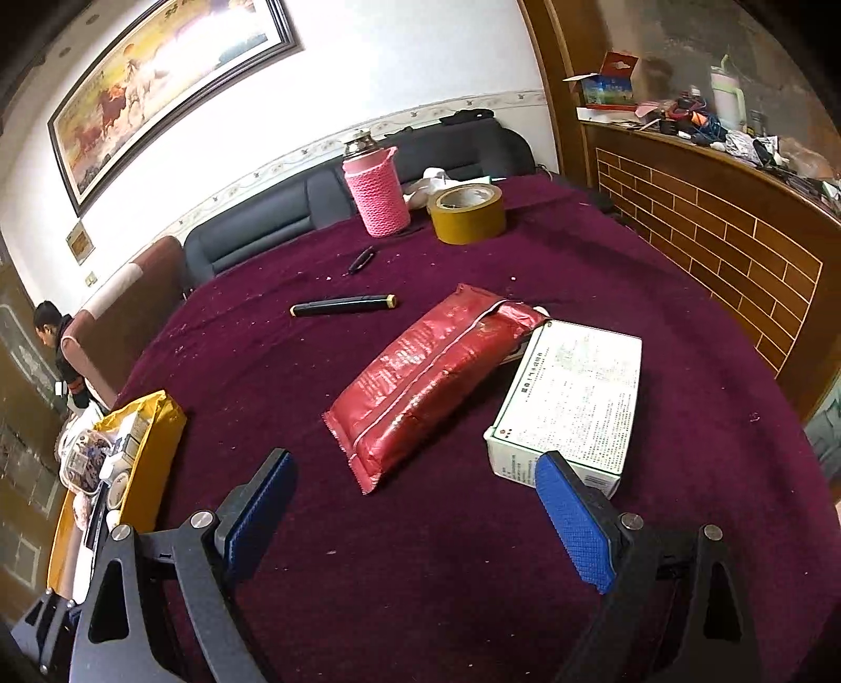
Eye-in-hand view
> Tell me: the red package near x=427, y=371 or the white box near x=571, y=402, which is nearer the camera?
The white box is nearer the lens.
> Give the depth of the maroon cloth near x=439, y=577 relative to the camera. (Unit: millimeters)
Roughly 147 mm from the viewpoint.
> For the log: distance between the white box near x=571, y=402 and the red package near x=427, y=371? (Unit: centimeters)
Approximately 9.4 cm.
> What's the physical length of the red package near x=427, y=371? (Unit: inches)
Around 6.2 in long.
